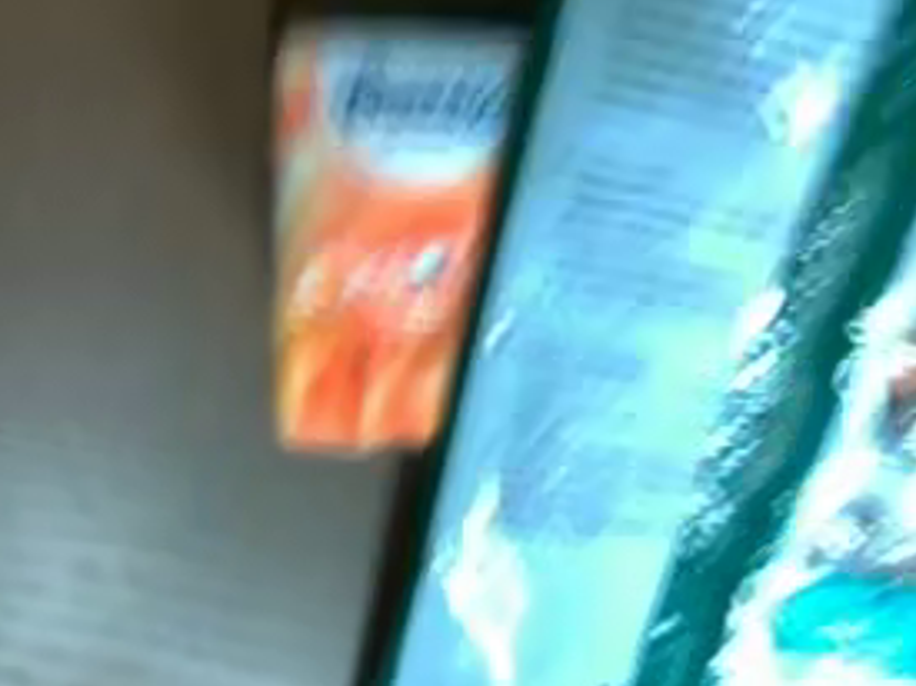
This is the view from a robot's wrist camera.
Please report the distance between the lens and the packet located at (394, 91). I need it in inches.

Depth: 7.6 in.

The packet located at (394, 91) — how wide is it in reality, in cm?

I'd say 3.7 cm.

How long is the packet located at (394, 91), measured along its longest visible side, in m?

Roughly 0.077 m at its longest.

